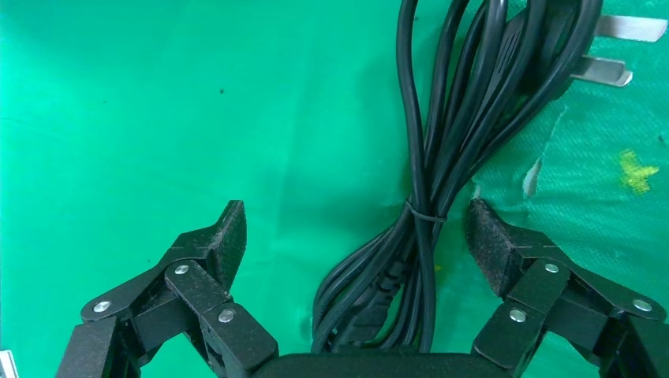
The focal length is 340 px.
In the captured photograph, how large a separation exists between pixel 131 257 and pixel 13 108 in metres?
0.155

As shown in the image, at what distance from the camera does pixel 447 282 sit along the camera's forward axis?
0.156m

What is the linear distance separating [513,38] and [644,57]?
0.141ft

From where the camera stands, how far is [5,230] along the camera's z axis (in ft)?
0.974

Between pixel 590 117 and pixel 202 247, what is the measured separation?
0.483ft

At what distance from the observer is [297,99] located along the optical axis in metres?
0.169

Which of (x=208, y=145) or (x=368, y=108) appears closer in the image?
(x=368, y=108)

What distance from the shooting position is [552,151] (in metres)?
0.131

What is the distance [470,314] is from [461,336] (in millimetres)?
12

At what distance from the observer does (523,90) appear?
0.126 metres

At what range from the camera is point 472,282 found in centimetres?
15.2

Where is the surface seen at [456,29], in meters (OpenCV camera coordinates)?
(0.047, -0.063, 0.131)

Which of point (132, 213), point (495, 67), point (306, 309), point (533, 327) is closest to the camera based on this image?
point (533, 327)

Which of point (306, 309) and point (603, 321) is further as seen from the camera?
point (306, 309)

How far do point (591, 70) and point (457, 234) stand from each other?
3.04 inches

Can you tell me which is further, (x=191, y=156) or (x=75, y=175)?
(x=75, y=175)

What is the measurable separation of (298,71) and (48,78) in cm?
20.3

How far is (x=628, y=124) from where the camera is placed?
120 millimetres

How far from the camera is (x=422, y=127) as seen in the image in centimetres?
15.0

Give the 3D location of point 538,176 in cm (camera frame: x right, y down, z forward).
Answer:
(8.0, -0.7, 13.4)

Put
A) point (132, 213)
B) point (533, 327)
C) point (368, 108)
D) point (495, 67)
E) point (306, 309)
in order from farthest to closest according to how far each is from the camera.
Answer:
point (132, 213) > point (306, 309) > point (368, 108) > point (495, 67) > point (533, 327)

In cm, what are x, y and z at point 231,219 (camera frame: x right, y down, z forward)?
(-4.2, 1.1, 14.0)

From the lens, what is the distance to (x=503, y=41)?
12.2 centimetres
